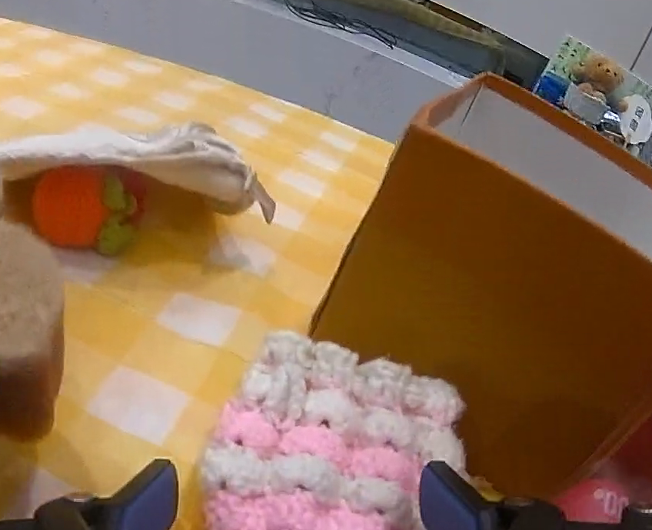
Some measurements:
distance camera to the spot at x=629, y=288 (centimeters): 16.1
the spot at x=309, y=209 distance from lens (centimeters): 33.6
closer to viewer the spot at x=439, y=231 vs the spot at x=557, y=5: spot at x=439, y=231
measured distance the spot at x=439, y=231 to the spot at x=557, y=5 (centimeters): 169.4
